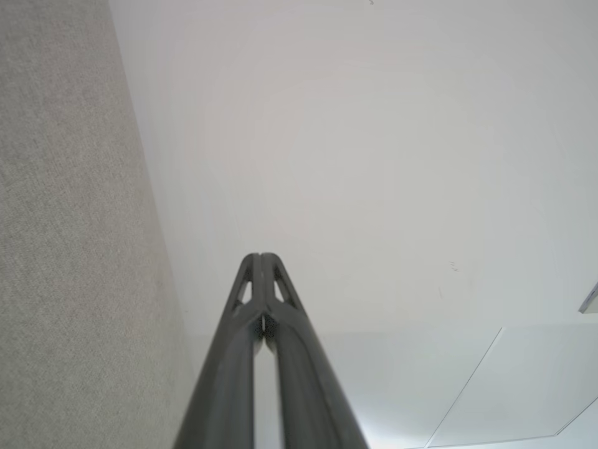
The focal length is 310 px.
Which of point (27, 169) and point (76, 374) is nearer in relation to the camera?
point (27, 169)

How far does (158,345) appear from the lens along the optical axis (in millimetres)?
391

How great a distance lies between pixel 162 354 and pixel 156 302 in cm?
7.4

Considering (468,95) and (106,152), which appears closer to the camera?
(106,152)

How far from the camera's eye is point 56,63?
19.9 cm

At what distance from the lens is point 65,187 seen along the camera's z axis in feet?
0.68

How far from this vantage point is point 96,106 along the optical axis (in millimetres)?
252

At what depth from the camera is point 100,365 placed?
0.25 metres

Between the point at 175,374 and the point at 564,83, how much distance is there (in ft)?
2.44

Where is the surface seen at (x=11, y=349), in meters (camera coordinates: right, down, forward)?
(-0.165, 0.073, 0.155)

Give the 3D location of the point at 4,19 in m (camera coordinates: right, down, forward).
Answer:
(-0.174, -0.122, 0.150)

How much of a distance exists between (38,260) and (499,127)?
2.039ft

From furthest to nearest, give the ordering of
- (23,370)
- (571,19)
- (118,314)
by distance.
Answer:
(571,19)
(118,314)
(23,370)

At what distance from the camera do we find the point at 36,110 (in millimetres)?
177

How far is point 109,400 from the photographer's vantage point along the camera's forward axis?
0.26 meters

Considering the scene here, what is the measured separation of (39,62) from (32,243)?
0.405 feet

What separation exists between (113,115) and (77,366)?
0.762 ft

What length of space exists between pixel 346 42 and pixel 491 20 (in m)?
0.20

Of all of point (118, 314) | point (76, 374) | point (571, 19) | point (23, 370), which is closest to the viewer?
point (23, 370)

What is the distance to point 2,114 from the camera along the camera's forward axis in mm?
150

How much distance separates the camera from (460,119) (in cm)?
50.9

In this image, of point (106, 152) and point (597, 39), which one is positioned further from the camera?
point (597, 39)

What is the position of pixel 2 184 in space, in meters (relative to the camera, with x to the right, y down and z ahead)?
(-0.167, -0.022, 0.150)
